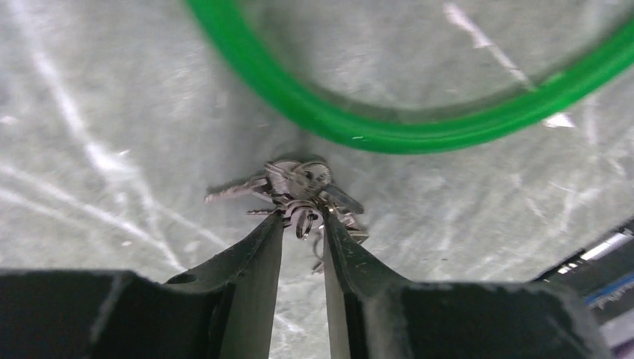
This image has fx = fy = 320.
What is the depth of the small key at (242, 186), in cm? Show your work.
Actual size ≈ 2.6 cm
Edge pixels: (207, 194), (267, 182)
Apparent size = √((267 − 207)² + (194 − 182)²) = 61 px
Distance = focal length × actual size / apparent size = 320 × 2.6 / 61 = 13.6 cm
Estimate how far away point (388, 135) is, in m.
0.119
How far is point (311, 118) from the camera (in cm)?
11.0
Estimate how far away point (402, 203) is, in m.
0.159
